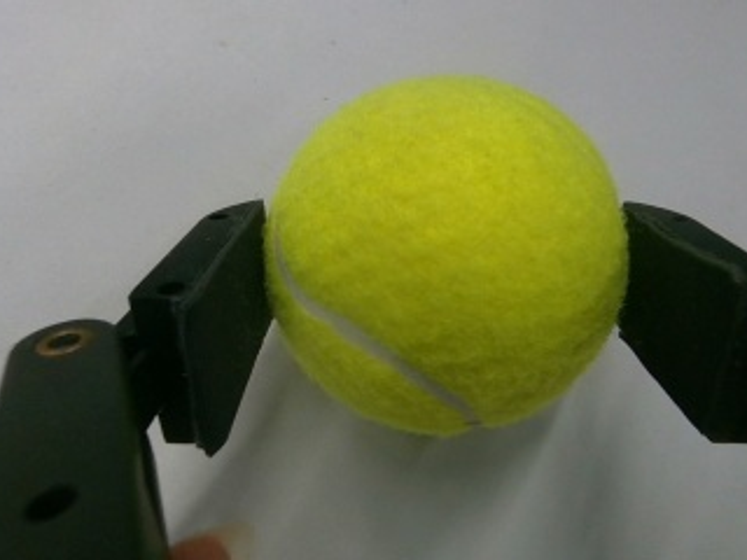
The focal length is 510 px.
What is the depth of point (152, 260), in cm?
12.4
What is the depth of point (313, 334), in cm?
7.9
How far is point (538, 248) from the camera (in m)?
0.069
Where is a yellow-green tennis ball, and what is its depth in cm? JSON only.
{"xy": [447, 255], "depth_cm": 6.7}
